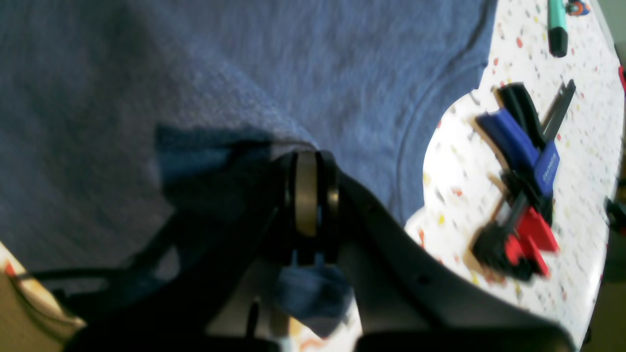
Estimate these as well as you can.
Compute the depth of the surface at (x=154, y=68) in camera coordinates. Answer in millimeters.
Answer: 108 mm
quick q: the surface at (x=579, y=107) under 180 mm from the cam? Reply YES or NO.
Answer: NO
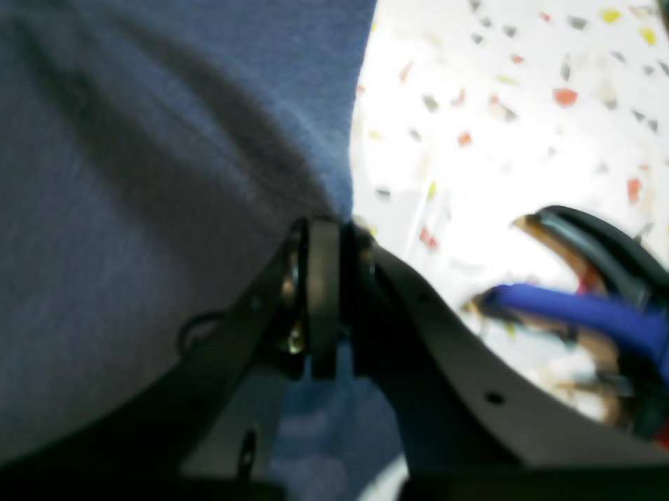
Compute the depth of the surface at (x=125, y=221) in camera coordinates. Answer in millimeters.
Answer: 166 mm
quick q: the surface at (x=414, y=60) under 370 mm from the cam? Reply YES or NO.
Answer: YES
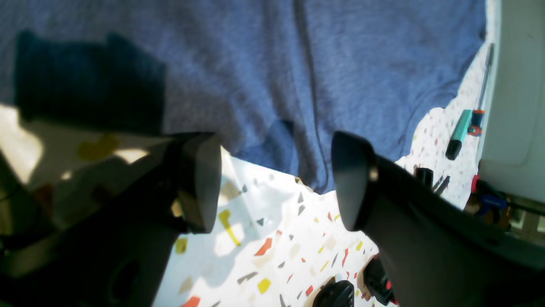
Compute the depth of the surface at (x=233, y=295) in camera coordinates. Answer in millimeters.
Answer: 152 mm
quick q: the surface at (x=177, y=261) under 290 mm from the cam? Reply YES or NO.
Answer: YES
